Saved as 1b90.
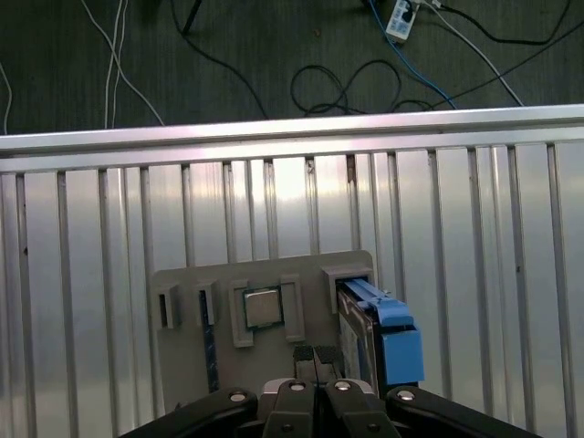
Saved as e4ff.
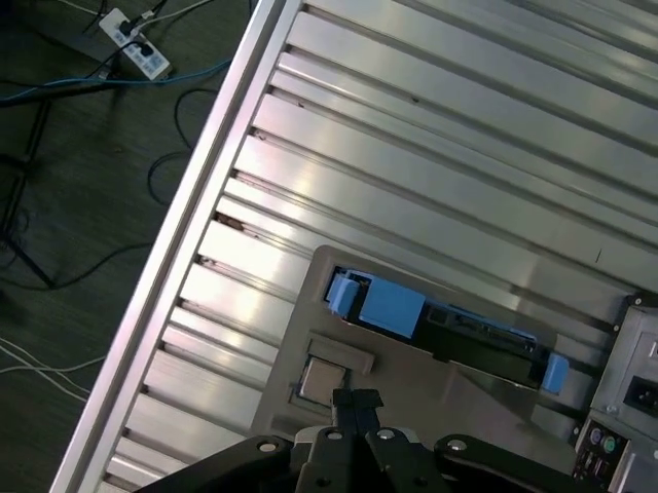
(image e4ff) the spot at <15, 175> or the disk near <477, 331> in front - the disk near <477, 331>
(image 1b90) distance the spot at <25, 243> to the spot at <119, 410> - 186 mm
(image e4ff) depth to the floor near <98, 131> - 1186 mm
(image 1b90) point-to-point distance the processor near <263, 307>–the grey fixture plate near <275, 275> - 32 mm
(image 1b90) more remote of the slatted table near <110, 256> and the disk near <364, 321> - the slatted table
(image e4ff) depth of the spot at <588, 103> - 356 mm
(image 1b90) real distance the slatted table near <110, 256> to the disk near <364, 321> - 258 mm
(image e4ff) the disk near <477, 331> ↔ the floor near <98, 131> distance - 1298 mm
